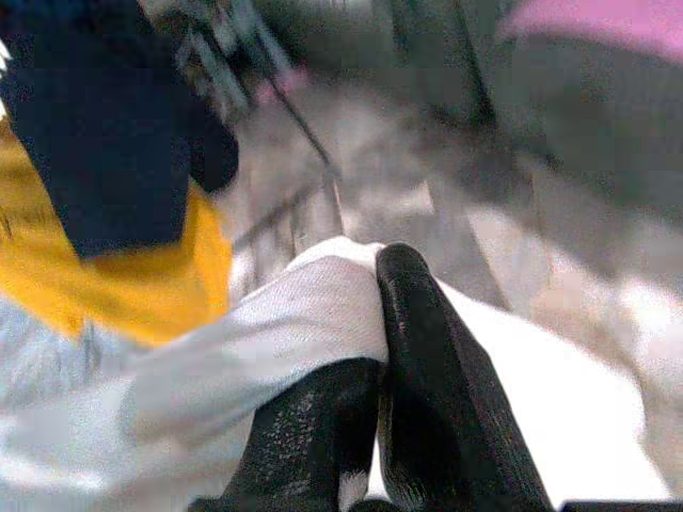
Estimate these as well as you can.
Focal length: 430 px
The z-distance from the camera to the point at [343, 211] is 47.5 inches.
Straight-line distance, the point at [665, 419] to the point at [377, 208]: 29.3 inches.
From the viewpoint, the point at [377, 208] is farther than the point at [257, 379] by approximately 43.3 inches.
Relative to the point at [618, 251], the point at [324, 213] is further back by 15.3 inches.
